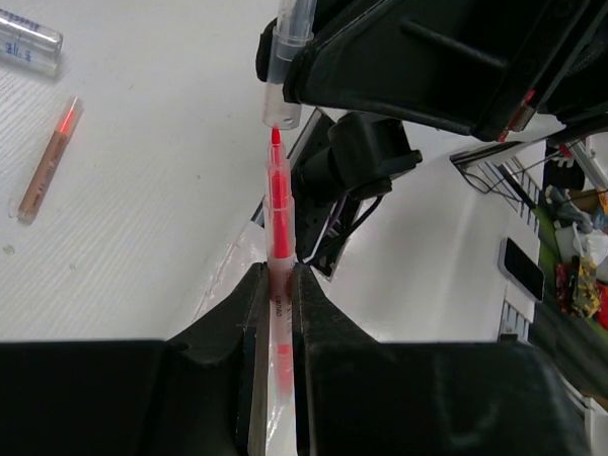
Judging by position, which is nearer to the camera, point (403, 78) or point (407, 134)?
point (403, 78)

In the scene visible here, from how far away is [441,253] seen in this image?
2.112 feet

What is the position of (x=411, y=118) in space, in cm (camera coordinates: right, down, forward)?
(3.4, -3.4, 12.3)

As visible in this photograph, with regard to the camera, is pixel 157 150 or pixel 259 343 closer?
pixel 259 343

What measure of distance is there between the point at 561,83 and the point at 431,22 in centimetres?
16.8

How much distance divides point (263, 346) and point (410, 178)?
576mm

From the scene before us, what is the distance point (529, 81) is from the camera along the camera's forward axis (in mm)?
129

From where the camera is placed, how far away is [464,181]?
2.423 feet

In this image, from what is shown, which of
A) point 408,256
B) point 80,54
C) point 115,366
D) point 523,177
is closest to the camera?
point 115,366

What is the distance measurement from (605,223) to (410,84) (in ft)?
12.66

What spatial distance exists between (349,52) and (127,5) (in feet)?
1.35

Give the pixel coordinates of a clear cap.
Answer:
[278,93]

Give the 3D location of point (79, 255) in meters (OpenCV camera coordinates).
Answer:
(-0.190, 0.024, 0.331)

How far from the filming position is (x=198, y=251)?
0.40m

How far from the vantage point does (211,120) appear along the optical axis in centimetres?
43.8

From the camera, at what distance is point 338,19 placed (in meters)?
0.09

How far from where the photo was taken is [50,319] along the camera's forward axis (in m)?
0.31

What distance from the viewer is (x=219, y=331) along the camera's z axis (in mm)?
83

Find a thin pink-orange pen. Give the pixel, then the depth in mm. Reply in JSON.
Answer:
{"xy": [278, 209], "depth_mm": 123}
